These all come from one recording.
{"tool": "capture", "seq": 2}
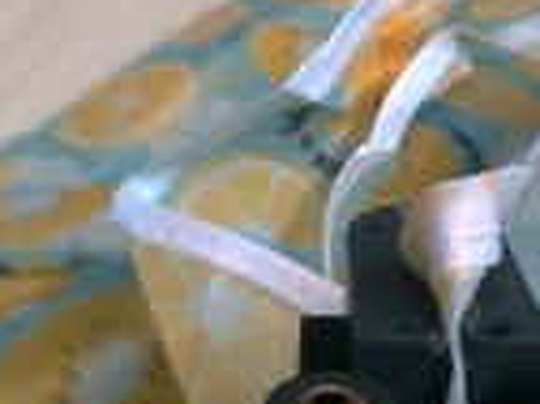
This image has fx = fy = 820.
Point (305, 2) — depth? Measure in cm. about 32.6 cm
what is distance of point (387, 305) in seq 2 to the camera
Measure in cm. about 8.8 cm
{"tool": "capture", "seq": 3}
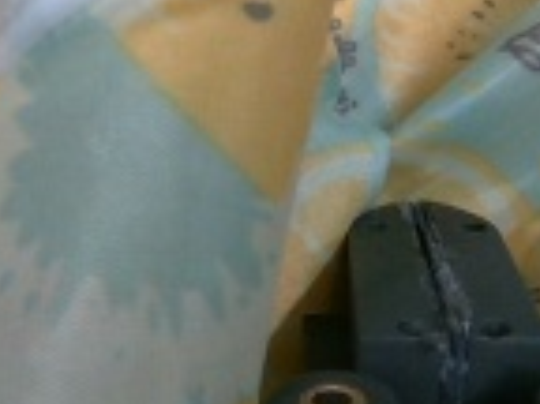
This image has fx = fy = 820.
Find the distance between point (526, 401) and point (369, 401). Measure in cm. about 1.6 cm
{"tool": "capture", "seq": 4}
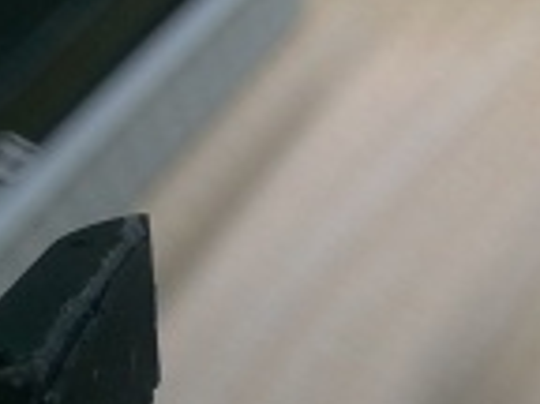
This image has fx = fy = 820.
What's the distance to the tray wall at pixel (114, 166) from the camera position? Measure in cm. about 17.1 cm
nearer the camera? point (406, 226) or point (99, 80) point (99, 80)
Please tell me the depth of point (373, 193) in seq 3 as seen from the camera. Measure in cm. about 9.9 cm
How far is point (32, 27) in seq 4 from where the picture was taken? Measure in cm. about 14.8 cm
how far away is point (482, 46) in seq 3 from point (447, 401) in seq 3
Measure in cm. about 5.3 cm
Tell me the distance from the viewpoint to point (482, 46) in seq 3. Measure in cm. about 10.9 cm
